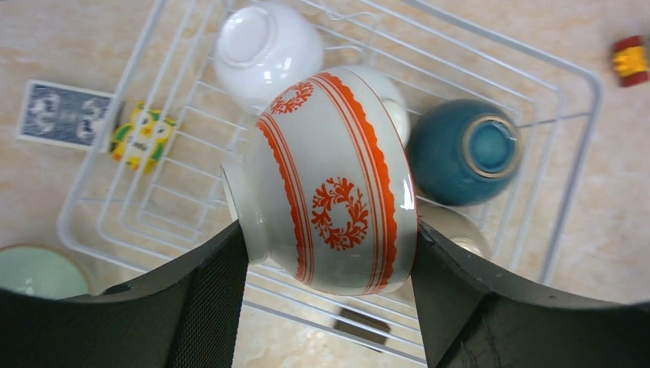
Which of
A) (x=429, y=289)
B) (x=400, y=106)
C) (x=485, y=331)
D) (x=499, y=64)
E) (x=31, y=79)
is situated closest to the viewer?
(x=485, y=331)

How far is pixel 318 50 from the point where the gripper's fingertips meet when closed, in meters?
0.216

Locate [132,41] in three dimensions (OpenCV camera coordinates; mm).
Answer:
(-225, -163, 374)

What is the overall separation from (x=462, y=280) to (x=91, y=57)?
44.6 centimetres

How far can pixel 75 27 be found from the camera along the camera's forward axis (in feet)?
1.207

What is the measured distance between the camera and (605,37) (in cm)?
44.8

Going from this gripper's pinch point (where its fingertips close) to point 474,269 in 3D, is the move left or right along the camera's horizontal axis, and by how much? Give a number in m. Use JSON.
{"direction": "right", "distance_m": 0.039}

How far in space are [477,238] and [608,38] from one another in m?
0.370

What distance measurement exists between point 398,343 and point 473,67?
354 millimetres

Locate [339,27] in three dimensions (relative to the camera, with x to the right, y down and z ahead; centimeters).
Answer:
(1.2, -19.1, 40.4)

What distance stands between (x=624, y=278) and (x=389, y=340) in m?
0.326

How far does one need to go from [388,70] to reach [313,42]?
0.134 metres

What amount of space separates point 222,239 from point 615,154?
0.534 meters

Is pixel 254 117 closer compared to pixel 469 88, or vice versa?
pixel 254 117

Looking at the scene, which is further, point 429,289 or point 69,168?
point 69,168

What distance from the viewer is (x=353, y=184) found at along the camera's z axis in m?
0.118

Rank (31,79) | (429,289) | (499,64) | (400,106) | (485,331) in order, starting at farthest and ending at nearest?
1. (499,64)
2. (31,79)
3. (400,106)
4. (429,289)
5. (485,331)

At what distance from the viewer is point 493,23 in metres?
0.429

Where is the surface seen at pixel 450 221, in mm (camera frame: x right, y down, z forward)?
(119, 37, 329)

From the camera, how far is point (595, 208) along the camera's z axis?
432mm

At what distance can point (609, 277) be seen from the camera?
0.429m

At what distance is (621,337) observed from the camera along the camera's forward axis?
0.045 m

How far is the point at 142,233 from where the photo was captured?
362 mm

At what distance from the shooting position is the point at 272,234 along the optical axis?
0.131 metres

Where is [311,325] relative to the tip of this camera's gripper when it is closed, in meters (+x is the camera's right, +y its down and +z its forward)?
(-0.022, 0.142, 0.229)

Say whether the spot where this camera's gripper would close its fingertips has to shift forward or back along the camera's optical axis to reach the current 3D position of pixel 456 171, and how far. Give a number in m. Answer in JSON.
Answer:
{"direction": "forward", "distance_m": 0.176}

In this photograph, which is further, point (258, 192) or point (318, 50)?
point (318, 50)
